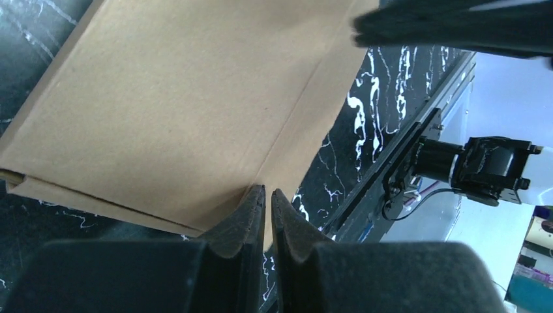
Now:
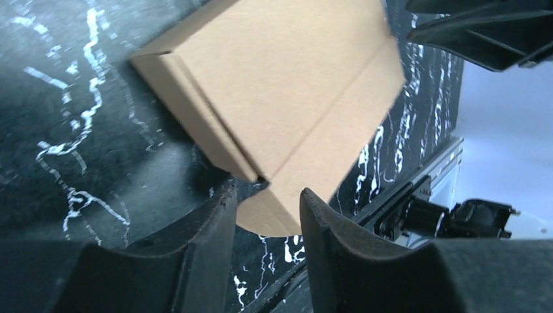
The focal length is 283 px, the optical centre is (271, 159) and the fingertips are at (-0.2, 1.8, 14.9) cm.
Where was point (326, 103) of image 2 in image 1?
[286, 107]
